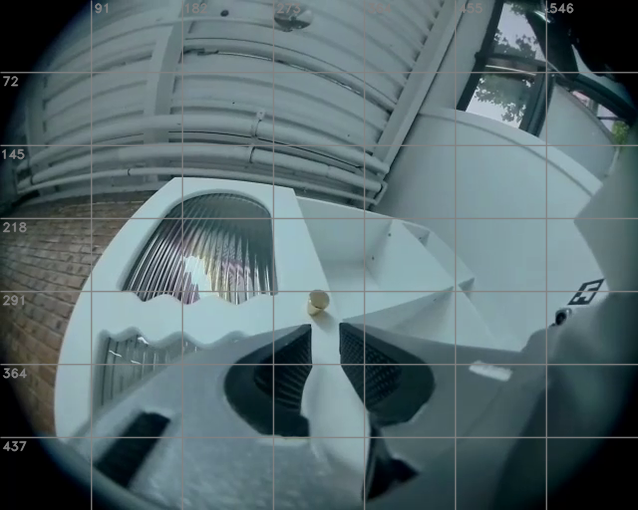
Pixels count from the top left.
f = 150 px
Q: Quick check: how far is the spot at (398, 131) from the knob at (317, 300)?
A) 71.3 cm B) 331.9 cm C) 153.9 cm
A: C) 153.9 cm
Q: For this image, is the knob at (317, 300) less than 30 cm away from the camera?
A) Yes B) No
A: A) Yes
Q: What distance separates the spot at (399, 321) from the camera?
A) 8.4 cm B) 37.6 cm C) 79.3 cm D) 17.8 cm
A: B) 37.6 cm
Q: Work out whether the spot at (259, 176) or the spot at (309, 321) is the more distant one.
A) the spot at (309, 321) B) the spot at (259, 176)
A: B) the spot at (259, 176)
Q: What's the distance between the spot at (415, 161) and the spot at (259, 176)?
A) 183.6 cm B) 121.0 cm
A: B) 121.0 cm
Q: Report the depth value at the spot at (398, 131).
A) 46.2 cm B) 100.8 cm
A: B) 100.8 cm
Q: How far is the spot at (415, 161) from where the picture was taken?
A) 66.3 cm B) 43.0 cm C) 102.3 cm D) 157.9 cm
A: C) 102.3 cm
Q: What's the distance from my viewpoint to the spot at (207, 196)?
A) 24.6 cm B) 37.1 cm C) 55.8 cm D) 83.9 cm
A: A) 24.6 cm
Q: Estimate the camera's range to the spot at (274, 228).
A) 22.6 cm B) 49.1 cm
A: A) 22.6 cm
